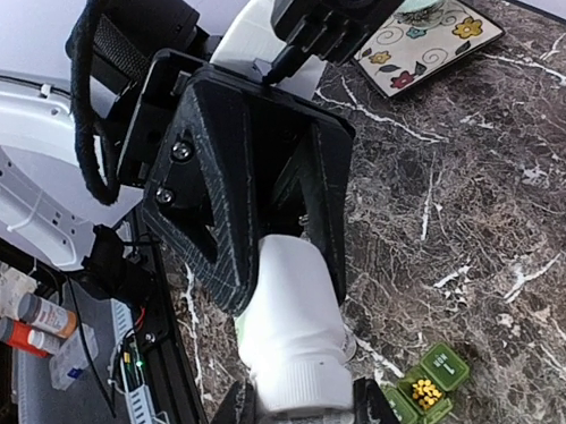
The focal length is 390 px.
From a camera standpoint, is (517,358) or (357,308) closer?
(517,358)

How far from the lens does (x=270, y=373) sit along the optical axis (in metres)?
0.09

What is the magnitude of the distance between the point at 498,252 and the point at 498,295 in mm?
45

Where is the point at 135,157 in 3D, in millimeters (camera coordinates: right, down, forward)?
(-63, -23, 156)

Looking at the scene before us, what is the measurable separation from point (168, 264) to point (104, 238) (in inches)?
5.12

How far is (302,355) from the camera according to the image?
8.9 centimetres

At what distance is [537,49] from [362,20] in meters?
0.46

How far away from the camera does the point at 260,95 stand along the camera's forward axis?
0.479 feet

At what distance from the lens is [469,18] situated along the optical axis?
49.9 centimetres

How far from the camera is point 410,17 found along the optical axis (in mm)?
505

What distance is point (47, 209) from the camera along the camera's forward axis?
40.1 centimetres

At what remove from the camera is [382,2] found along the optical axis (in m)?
0.12

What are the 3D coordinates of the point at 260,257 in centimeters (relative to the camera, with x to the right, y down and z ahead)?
(-0.6, 1.3, 10.7)

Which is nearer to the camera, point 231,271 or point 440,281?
point 231,271

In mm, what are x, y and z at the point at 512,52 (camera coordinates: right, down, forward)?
(316, -220, 441)

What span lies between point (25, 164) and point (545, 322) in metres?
0.77

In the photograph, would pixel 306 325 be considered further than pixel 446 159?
No

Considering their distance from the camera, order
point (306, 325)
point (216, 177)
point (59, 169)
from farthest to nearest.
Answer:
point (59, 169)
point (216, 177)
point (306, 325)

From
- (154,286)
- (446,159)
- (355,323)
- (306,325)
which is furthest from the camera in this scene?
(154,286)

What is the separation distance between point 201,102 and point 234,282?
63 mm

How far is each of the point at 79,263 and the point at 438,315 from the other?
41.3cm

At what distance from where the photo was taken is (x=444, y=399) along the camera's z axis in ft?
0.92

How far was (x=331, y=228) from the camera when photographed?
0.423 feet
